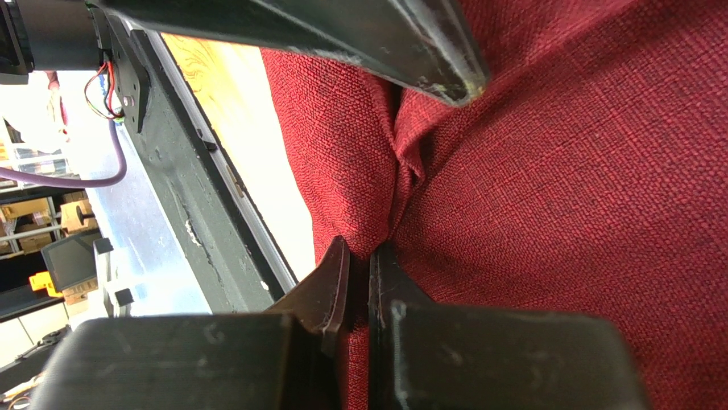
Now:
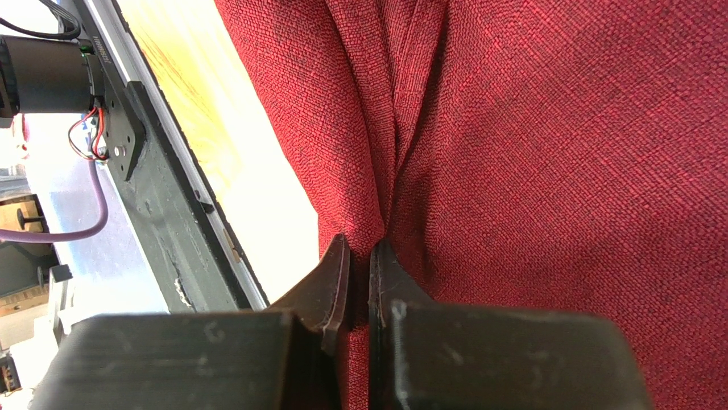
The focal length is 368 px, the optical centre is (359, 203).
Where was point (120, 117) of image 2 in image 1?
[125, 66]
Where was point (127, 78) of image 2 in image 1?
[130, 28]
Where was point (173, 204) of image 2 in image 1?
[179, 146]
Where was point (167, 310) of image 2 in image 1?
[184, 257]
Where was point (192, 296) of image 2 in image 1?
[202, 236]
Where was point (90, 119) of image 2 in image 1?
[102, 76]
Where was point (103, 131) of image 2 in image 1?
[115, 86]
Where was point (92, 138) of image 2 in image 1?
[106, 95]
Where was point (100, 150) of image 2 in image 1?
[116, 109]
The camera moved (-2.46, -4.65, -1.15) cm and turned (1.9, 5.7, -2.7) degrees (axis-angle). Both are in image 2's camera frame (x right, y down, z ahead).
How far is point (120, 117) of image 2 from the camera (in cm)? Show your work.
Match in image 1: (125, 66)
Lens distortion: small
Corrected for the turn = (125, 66) rotated by (-1.9, -5.7, 2.7) degrees = (81, 58)
Disparity in y = 58 - 117 = -59 px
Pixels from centre = 58 - 203 = -145 px
Depth = (focal length * move down - pixels from centre * move ahead) / disparity = (368 * (-4.65) - (-145) * (-1.15)) / (-59) = (-1711.2 - 166.75) / (-59) = -1877.95 / (-59) = 31.8 cm
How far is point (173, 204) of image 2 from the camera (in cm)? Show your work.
Match in image 1: (179, 146)
Lens distortion: small
Corrected for the turn = (179, 146) rotated by (-1.9, -5.7, 2.7) degrees = (135, 146)
Disparity in y = 146 - 204 = -58 px
Pixels from centre = 146 - 203 = -57 px
Depth = (focal length * move down - pixels from centre * move ahead) / disparity = (368 * (-4.65) - (-57) * (-1.15)) / (-58) = (-1711.2 - 65.55) / (-58) = -1776.75 / (-58) = 30.6 cm
